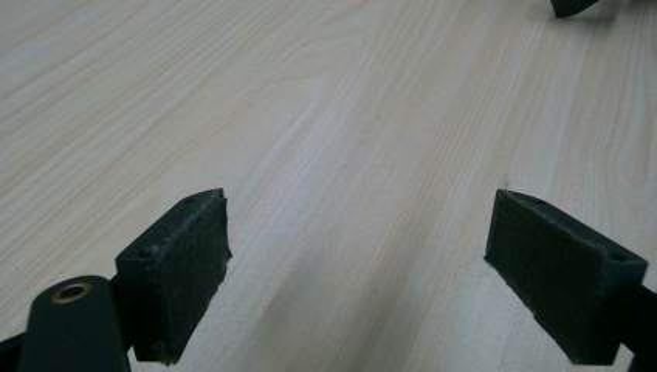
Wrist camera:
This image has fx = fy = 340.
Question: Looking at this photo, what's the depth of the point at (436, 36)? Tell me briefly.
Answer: Roughly 21.0 centimetres.

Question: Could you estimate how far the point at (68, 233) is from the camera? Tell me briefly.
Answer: 14.0 centimetres.

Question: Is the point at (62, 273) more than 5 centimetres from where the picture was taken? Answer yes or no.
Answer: Yes

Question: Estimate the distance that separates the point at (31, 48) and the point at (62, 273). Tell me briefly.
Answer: approx 15.1 centimetres

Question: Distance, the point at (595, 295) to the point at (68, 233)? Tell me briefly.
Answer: Around 17.8 centimetres, point to point.

